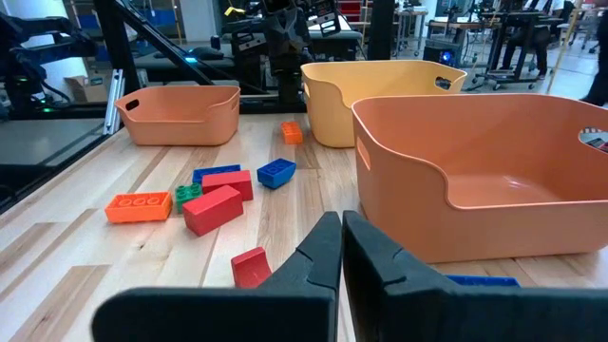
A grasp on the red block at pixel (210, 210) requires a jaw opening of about 3.9 centimeters.
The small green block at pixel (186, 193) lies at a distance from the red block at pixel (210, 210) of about 6.3 centimeters.
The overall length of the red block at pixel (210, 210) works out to 6.6 centimeters.
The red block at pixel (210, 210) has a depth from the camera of 33.4 centimeters.
